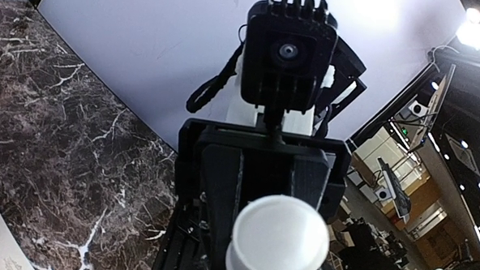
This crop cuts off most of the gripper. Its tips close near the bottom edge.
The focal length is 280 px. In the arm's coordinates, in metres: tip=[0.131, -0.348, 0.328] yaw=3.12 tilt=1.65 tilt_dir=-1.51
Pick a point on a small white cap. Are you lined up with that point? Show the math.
Small white cap: pixel (280, 244)
Where the gripper would land if lowered vertically: below the image
Error right in the image ~ -0.018 m
Error up in the image ~ -0.020 m, ignoring height (the point only appears above the landing spot because of the viewpoint)
Image right, in the arm's axes = (cos(yaw), sin(yaw)) = (cos(3.12), sin(3.12)) = (-1.000, 0.022)
Image up, in the arm's axes = (-sin(yaw), cos(yaw)) = (-0.022, -1.000)
Move = error right * image right + error up * image up = -0.018 * (-1.000, 0.022) + (-0.020) * (-0.022, -1.000) = (0.018, 0.020) m
New position = tip + move = (0.131, -0.348) + (0.018, 0.020) = (0.149, -0.328) m
Length of the move = sqrt(0.018**2 + 0.020**2) = 0.027 m
Lined up (within 0.02 m)? 0.027 >= 0.02, so no
